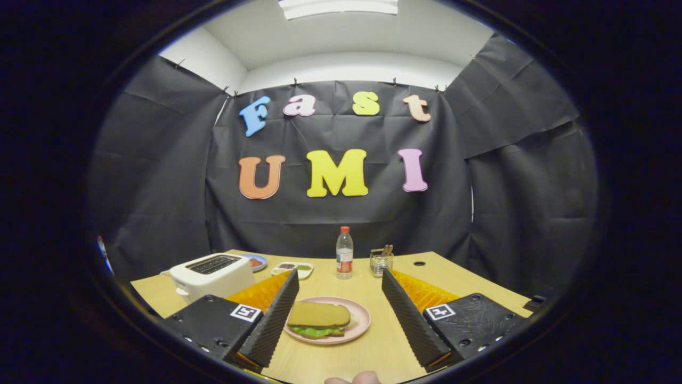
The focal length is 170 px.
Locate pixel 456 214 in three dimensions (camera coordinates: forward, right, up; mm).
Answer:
(948, 720, -145)

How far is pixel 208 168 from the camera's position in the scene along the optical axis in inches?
35.35

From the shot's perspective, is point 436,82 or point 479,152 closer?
point 479,152

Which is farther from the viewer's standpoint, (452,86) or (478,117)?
(452,86)

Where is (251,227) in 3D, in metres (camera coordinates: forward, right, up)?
(0.950, -0.600, -0.237)

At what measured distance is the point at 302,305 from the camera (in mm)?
305

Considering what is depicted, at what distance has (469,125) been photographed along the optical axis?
85.7 cm

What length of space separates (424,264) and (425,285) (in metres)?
0.665

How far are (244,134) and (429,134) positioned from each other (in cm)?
131.0

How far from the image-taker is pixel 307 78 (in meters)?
1.074

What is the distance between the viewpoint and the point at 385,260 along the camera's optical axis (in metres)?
0.588

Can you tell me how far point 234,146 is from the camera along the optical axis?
0.994 m

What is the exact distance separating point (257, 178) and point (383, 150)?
2.744 ft

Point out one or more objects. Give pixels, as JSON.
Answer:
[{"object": "leafy greens", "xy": [314, 332]}, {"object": "counter", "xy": [367, 352]}]

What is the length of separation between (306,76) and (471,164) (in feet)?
4.922

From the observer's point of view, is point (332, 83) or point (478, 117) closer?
point (478, 117)

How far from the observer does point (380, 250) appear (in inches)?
25.76

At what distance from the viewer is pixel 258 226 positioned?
95.7cm
